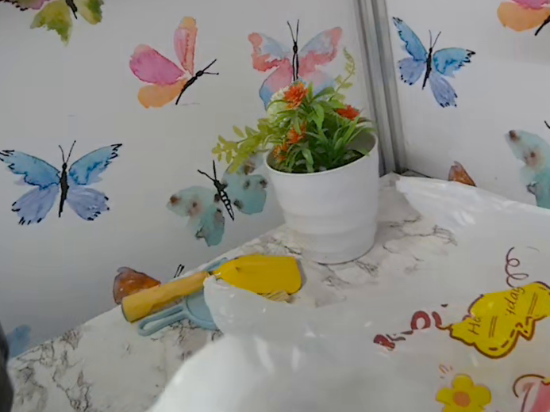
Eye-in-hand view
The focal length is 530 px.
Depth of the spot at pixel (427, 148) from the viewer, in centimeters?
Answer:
It's roughly 77.2 cm from the lens.
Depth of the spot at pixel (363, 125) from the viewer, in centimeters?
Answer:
It's roughly 58.1 cm from the lens.
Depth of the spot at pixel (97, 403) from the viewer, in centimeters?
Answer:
It's roughly 51.2 cm from the lens.
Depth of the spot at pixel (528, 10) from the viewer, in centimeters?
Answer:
It's roughly 55.2 cm from the lens.
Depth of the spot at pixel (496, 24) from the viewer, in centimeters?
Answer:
It's roughly 59.2 cm from the lens.
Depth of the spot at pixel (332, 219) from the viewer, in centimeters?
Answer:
It's roughly 58.3 cm from the lens.
